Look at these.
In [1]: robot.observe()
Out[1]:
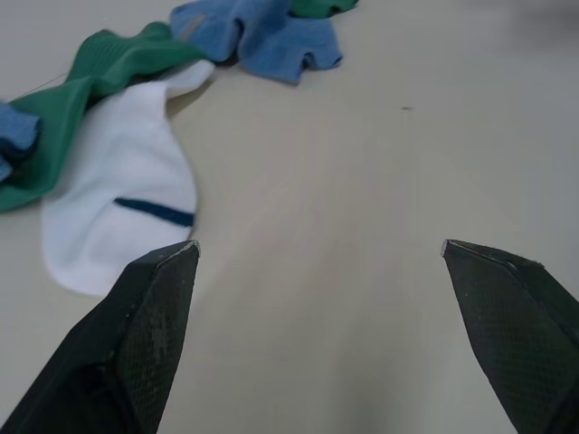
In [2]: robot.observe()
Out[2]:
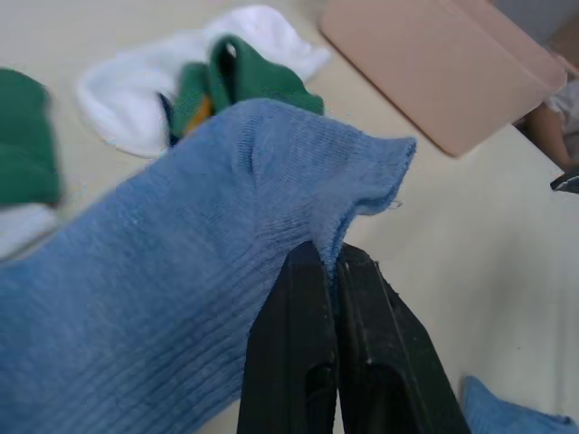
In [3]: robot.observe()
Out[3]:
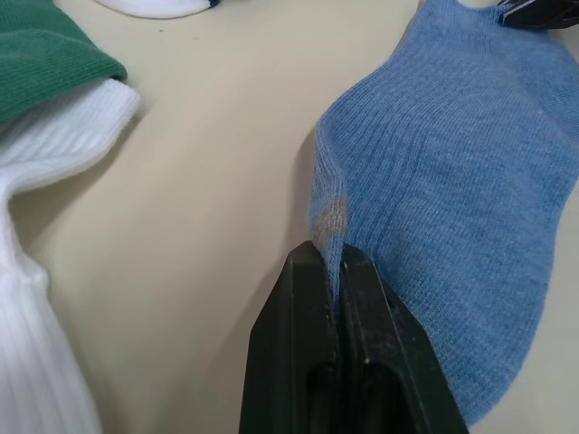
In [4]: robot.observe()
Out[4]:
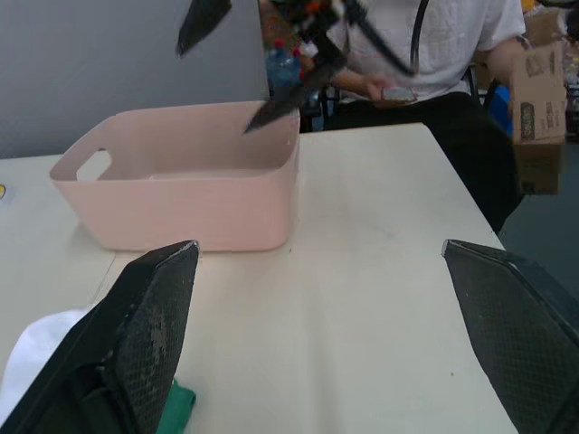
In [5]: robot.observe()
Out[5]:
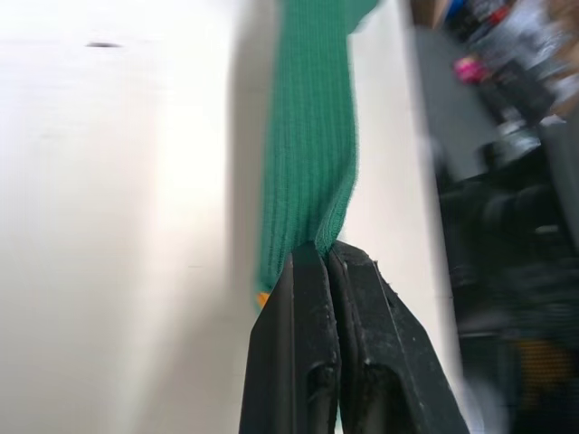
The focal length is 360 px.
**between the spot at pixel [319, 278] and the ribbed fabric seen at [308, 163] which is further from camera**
ribbed fabric seen at [308, 163]

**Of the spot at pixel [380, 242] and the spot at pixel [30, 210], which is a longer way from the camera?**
spot at pixel [380, 242]

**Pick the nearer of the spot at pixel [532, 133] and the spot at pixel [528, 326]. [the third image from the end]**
spot at pixel [528, 326]

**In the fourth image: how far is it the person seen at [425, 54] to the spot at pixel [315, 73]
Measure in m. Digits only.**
0.761

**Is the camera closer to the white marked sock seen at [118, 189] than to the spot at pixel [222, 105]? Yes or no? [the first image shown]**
yes

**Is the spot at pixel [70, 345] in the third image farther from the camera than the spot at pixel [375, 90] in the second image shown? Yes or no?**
no

